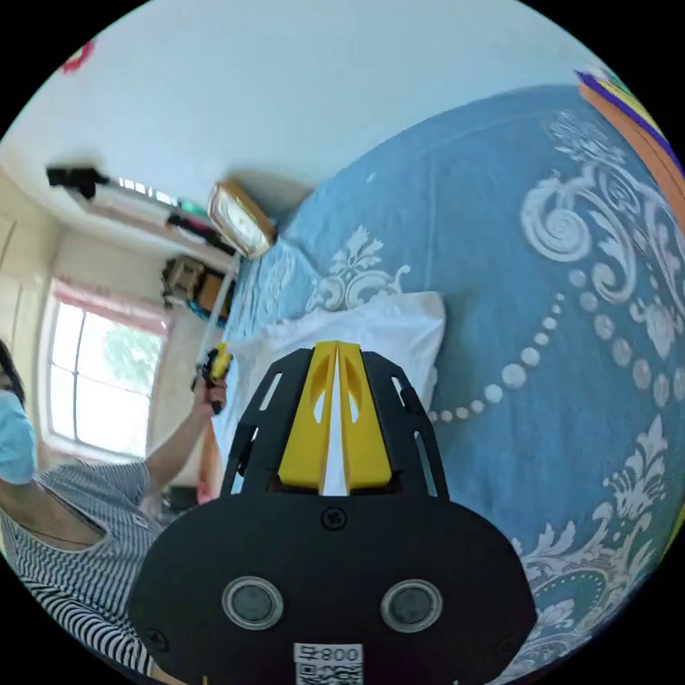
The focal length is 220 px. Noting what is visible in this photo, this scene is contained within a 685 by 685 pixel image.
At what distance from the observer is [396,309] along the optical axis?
0.292 meters

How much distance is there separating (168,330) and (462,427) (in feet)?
12.793

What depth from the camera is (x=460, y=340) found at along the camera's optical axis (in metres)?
0.221

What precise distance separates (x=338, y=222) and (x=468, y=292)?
403 mm

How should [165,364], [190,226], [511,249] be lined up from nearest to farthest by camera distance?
[511,249], [190,226], [165,364]

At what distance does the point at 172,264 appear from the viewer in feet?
7.084

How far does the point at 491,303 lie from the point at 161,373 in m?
4.165

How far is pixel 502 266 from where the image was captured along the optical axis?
0.648ft

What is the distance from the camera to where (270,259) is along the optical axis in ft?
3.087

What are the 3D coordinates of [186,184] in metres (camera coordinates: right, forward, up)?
(-0.826, 0.822, 0.860)

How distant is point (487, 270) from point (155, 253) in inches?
148.80

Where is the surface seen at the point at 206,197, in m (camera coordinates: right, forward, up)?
(-0.755, 0.938, 0.826)

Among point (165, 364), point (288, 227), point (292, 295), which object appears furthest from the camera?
point (165, 364)

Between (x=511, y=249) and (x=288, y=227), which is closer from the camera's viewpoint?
(x=511, y=249)

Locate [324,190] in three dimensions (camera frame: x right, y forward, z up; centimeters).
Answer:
(-6.0, 66.1, 53.0)

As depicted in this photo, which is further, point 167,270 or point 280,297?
point 167,270

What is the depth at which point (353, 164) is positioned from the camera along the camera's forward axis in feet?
1.788

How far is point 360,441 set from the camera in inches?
2.72

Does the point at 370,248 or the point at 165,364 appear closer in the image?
the point at 370,248

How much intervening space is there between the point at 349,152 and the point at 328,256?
38.8 cm

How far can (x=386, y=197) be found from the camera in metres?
0.387

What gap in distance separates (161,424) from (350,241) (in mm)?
4390

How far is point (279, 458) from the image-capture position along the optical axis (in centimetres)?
6.2
